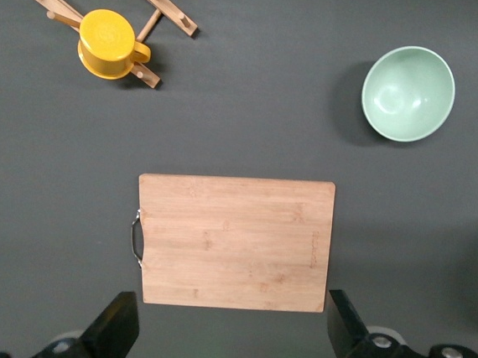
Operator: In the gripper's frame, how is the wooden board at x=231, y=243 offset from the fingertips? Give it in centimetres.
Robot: left by 2.9, then down by 6.9, then forward by 40.2
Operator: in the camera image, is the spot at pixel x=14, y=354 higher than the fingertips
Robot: no
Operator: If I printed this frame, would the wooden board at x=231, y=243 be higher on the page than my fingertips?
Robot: yes
